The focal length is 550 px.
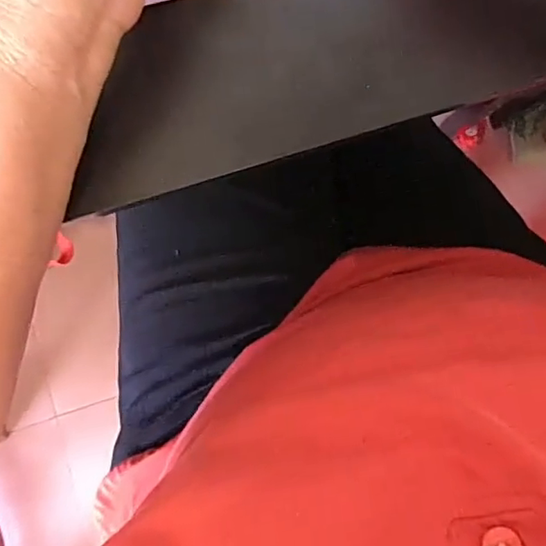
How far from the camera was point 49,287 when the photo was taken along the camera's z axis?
0.995m

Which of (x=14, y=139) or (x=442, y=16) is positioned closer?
(x=14, y=139)

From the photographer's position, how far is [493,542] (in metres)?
0.189

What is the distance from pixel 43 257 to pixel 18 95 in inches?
2.96

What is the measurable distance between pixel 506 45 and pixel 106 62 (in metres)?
0.194

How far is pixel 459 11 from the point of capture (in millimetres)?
259

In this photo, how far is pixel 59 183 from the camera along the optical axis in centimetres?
24.0

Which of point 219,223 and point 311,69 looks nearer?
point 311,69

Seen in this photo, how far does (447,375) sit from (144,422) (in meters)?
0.229

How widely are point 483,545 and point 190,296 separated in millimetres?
251

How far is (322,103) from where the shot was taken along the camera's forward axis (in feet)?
0.901

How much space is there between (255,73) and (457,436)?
19.3cm

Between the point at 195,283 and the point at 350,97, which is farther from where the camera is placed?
the point at 195,283

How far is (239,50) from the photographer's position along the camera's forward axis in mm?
271

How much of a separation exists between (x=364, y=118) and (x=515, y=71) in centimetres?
8.2

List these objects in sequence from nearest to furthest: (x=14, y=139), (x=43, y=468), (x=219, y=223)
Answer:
1. (x=14, y=139)
2. (x=219, y=223)
3. (x=43, y=468)

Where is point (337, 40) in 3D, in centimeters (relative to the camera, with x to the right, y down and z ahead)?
(3.4, -12.2, 26.9)

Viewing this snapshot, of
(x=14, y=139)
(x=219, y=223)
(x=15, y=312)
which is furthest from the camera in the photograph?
(x=219, y=223)

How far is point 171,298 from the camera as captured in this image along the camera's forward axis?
1.282 feet

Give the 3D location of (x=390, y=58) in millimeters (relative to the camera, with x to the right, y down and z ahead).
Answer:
(62, -114, 270)

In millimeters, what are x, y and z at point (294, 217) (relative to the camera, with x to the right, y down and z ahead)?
(18, -44, 406)

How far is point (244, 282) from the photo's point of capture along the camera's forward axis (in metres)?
0.402

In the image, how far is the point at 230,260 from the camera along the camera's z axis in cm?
39.7
